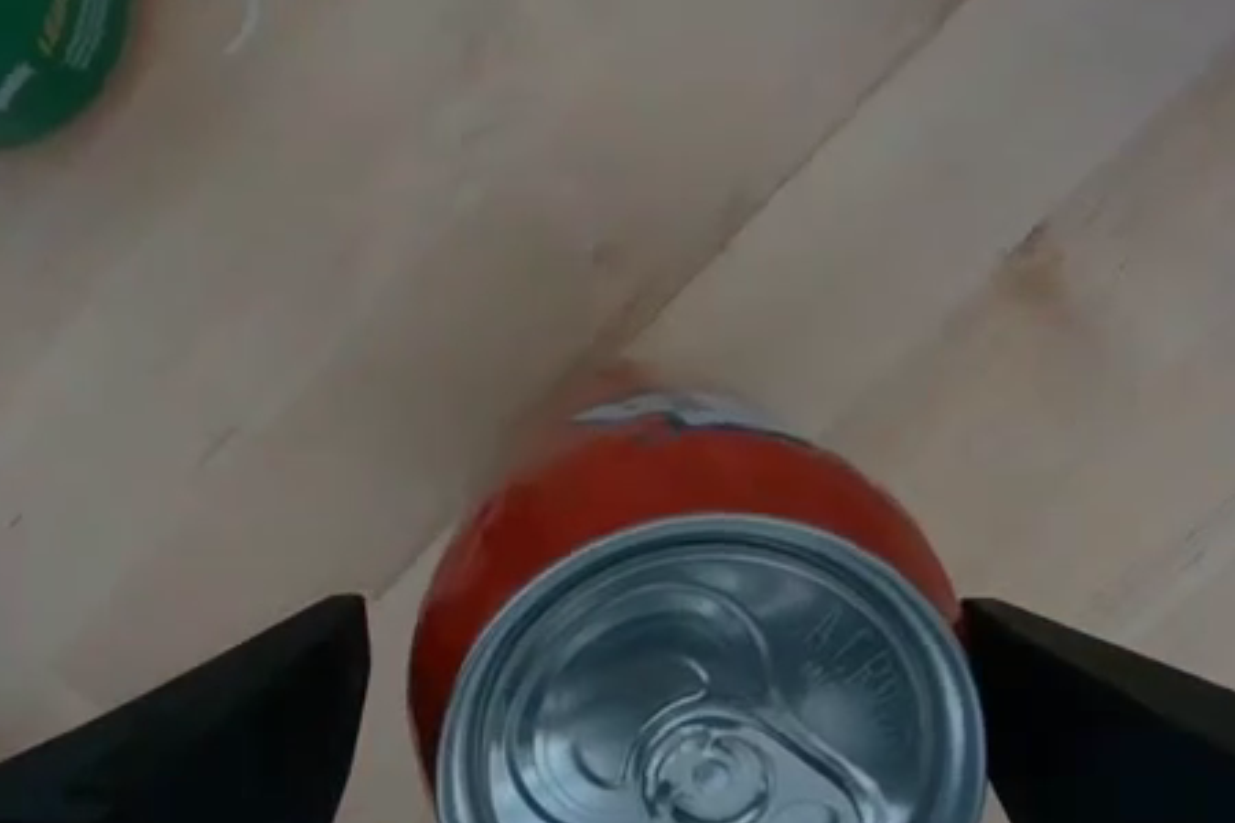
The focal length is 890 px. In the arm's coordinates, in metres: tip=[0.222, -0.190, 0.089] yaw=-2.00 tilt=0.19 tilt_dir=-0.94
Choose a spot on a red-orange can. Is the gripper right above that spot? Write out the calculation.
Red-orange can: at (698, 722)
Going straight down, the gripper lands at: (681, 644)
Gap right in the image ~ -0.002 m
Gap up in the image ~ -0.001 m
Image right, in the arm's axes = (cos(yaw), sin(yaw)) = (cos(-2.00), sin(-2.00)) = (-0.416, -0.909)
Image up, in the arm's axes = (-sin(yaw), cos(yaw)) = (0.909, -0.416)
Move = gap right * image right + gap up * image up = -0.002 * (-0.416, -0.909) + (-0.001) * (0.909, -0.416) = (0.000, 0.002) m
Target = tip + move = (0.222, -0.190) + (0.000, 0.002) = (0.222, -0.188) m
Length of the move = sqrt(0.000**2 + 0.002**2) = 0.002 m
Lined up (within 0.02 m)? 0.002 < 0.02, so yes
